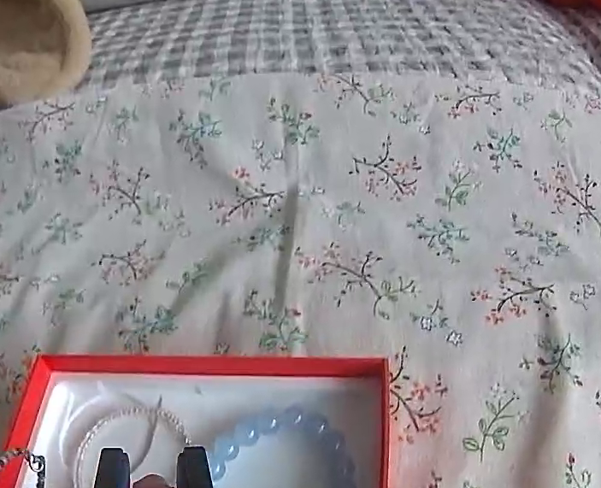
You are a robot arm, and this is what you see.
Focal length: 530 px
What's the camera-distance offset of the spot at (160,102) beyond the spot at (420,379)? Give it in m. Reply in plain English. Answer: Close to 0.170 m.
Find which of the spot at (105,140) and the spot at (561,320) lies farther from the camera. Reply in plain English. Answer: The more distant is the spot at (105,140).
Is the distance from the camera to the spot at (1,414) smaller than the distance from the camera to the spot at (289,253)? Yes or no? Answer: Yes
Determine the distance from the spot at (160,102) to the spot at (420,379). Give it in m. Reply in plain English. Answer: Approximately 0.322 m.
